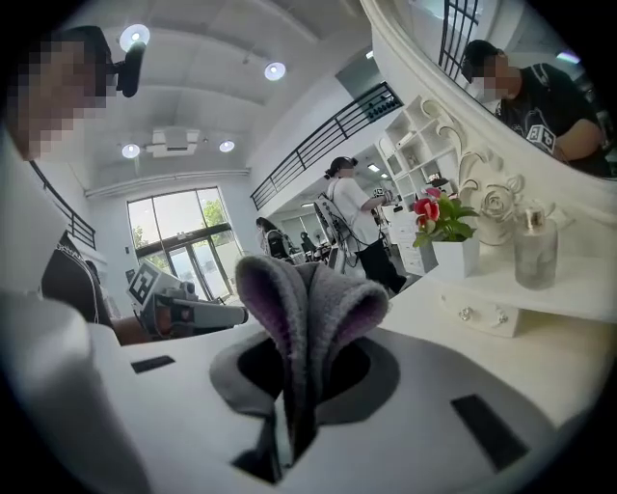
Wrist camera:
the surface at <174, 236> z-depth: 145 in
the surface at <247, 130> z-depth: 161 in
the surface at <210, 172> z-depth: 170 in
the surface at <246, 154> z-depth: 203 in
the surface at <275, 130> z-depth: 161 in
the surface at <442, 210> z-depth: 7 in
